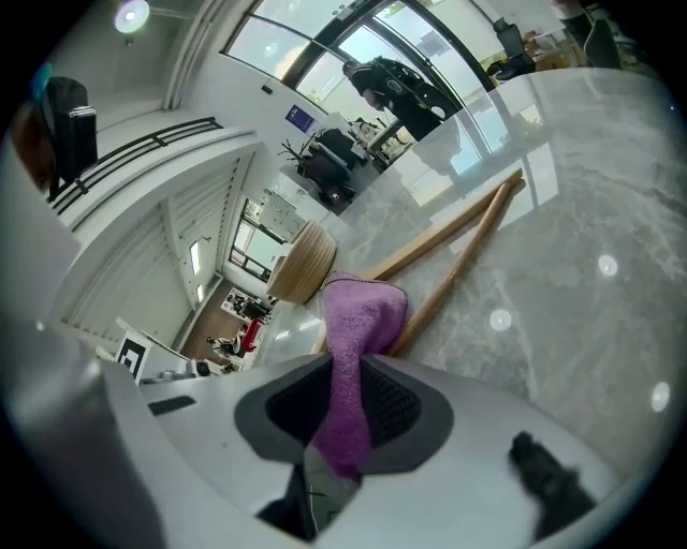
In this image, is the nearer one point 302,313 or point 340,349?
point 340,349

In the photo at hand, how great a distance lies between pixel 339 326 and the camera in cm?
10.3

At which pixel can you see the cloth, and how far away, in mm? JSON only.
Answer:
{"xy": [360, 323], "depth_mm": 102}

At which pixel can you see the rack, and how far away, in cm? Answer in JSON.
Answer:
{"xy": [462, 263], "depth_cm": 11.7}

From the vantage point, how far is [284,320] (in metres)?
0.437

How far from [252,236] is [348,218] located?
4.786 meters

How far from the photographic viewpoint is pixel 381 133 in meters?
1.591

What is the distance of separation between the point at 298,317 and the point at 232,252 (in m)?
5.486

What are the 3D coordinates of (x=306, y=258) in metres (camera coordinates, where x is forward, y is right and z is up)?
(0.324, -0.083, 0.035)

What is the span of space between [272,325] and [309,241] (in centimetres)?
36.8

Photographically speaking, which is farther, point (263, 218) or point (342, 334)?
point (263, 218)

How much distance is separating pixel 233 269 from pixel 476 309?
5.853 meters

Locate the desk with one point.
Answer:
(580,269)

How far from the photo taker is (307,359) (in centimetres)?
8.9

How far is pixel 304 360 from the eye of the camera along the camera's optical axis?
8.8 centimetres

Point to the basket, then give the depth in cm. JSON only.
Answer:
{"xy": [302, 263], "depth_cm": 32.0}

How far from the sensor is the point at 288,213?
9.928ft

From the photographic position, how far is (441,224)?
148 mm

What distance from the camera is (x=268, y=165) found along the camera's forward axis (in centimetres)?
266.9

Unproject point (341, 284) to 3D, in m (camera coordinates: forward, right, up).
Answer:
(0.129, -0.004, -0.007)

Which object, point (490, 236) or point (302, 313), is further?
point (302, 313)
